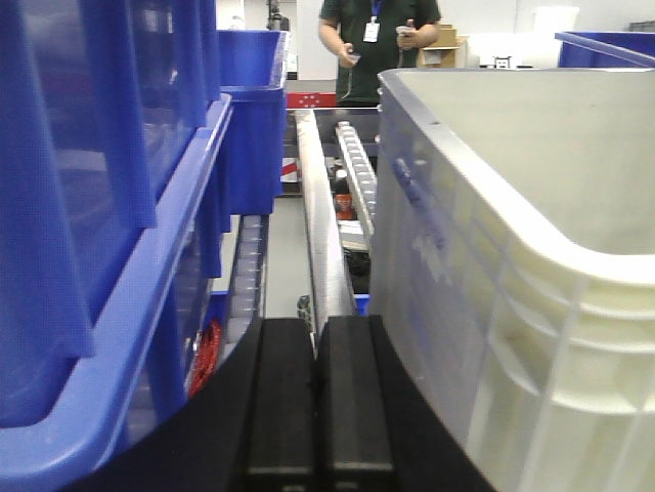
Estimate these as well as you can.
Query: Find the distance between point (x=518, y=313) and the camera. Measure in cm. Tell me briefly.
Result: The depth is 15.3 cm.
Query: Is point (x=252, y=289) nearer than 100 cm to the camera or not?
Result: yes
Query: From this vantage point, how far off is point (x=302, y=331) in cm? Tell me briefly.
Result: 11.2 cm or so.
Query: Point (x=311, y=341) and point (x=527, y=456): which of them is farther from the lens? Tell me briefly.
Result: It's point (x=527, y=456).
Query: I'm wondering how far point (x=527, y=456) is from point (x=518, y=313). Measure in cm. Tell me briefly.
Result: roughly 5.1 cm
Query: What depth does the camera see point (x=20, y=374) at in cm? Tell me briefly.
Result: Estimated at 16.0 cm.
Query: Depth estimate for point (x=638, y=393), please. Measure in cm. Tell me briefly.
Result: I'd say 15.0 cm.
